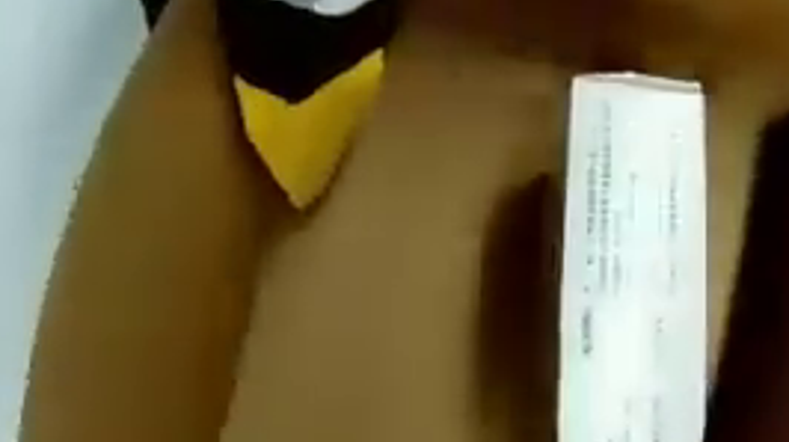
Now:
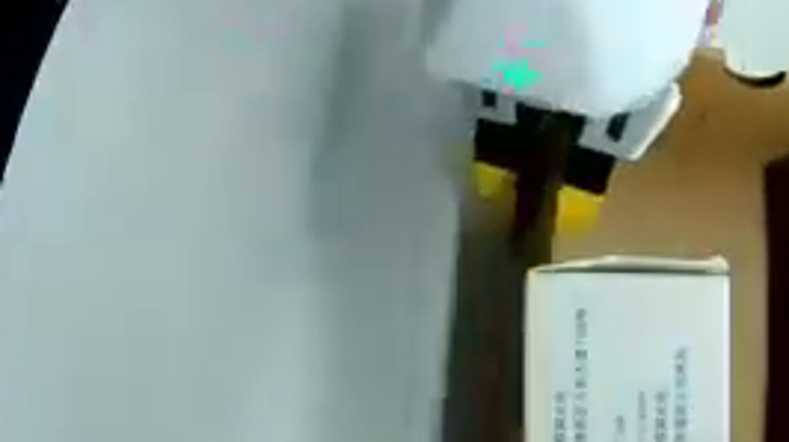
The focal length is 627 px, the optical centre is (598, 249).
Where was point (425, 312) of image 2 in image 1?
hidden
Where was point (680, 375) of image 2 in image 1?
moved
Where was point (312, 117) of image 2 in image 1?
out of view
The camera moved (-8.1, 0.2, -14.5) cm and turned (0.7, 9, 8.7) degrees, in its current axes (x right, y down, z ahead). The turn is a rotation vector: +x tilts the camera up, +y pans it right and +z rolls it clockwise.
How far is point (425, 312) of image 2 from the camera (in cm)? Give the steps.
Match in image 1: hidden, so can't triangulate
Depth by eye ~ 27.8 cm
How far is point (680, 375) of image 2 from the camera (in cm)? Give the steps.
Match in image 1: it moved, so can't triangulate
Depth by eye ~ 8.9 cm
